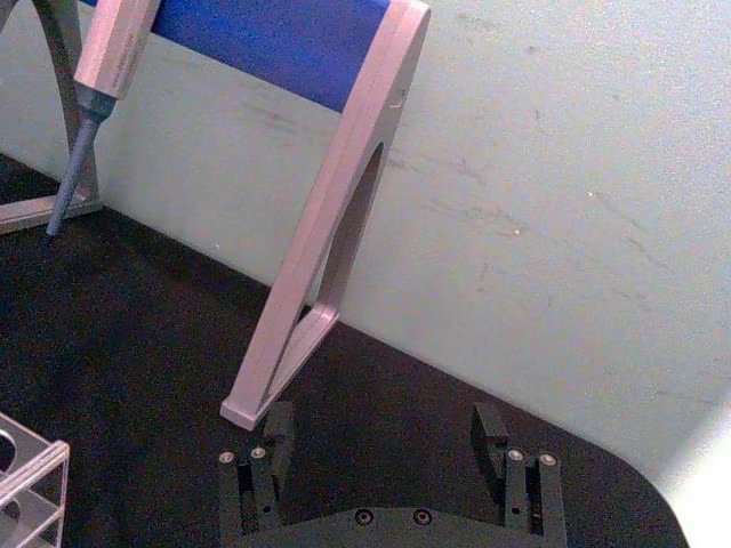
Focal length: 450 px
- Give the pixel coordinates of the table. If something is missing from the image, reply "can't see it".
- (386, 425)
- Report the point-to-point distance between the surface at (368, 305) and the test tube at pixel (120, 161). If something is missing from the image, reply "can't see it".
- can't see it
